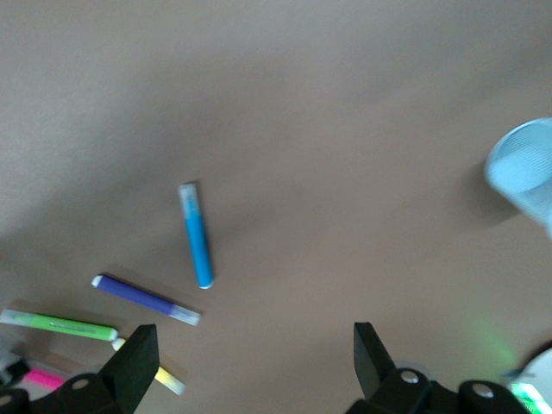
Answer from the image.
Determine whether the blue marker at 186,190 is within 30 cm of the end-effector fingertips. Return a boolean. True
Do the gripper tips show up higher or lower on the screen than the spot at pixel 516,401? Higher
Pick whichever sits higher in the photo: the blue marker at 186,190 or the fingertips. The blue marker at 186,190
